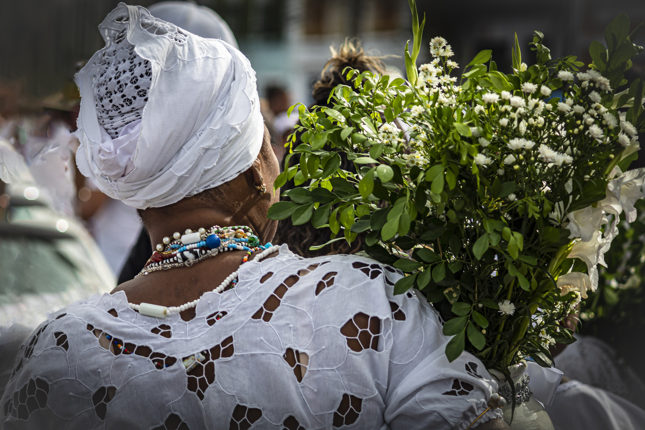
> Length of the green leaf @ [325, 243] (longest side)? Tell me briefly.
Approximately 47 millimeters.
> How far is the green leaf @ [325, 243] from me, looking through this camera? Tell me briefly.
It's 876 millimeters away.
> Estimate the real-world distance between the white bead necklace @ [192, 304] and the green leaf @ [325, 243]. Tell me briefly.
Just about 175 millimeters.
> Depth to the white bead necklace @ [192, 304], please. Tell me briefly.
That's 878 millimeters.
